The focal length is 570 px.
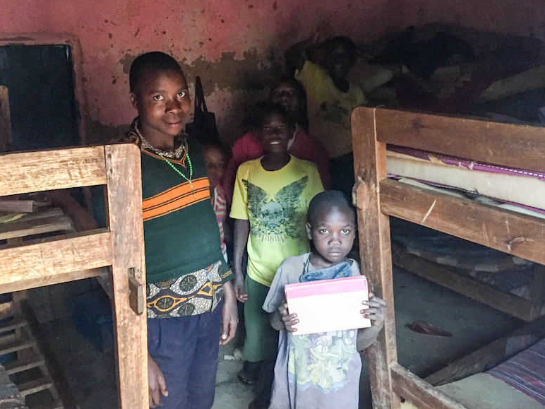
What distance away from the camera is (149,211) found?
72.7 inches

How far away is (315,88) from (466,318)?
72.9 inches

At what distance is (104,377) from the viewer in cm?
318

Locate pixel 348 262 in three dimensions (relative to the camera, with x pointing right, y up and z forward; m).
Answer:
(0.28, -0.21, 2.13)

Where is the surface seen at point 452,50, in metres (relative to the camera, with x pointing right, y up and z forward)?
(1.45, 1.25, 4.68)

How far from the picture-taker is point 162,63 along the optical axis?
6.31 ft

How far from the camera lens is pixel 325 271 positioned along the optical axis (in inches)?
81.2

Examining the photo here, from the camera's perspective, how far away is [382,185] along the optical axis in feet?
6.54

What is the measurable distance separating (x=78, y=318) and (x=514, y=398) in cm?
265

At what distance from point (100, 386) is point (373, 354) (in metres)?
1.63

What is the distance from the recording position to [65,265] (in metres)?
1.44

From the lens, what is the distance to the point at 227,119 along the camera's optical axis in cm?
459

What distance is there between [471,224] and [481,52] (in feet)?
11.1

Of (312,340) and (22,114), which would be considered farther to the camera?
(22,114)

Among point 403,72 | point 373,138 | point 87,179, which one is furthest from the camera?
point 403,72

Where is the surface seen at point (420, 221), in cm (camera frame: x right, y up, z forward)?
(48, -5, 189)

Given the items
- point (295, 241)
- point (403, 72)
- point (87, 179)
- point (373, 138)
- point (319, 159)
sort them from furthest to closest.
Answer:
1. point (403, 72)
2. point (319, 159)
3. point (295, 241)
4. point (373, 138)
5. point (87, 179)

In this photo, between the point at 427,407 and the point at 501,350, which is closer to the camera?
the point at 427,407

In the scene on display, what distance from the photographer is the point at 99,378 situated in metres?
3.17

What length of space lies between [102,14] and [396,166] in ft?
8.93

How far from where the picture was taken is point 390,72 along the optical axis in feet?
14.5

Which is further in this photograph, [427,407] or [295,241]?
[295,241]

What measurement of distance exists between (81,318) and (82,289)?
33 cm
